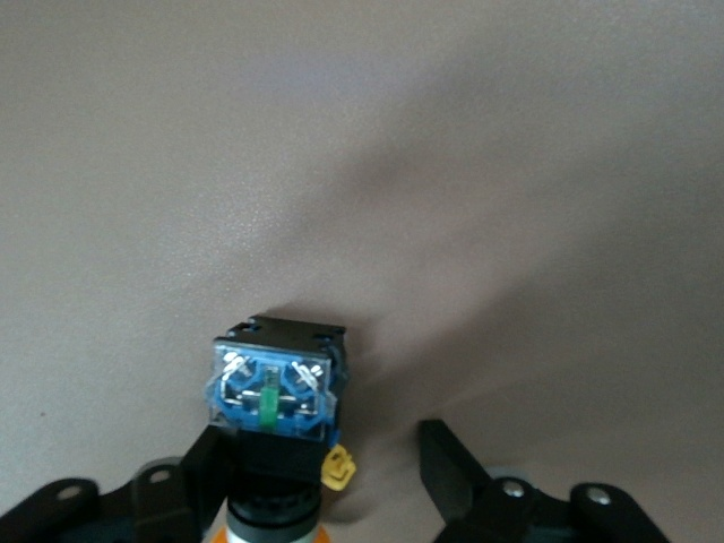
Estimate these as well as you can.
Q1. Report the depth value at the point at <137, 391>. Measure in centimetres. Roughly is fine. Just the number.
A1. 16

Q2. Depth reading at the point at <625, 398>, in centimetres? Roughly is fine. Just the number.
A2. 13

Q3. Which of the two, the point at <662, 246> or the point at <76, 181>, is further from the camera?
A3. point at <76, 181>

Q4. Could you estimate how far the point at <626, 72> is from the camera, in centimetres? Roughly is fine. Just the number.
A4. 12

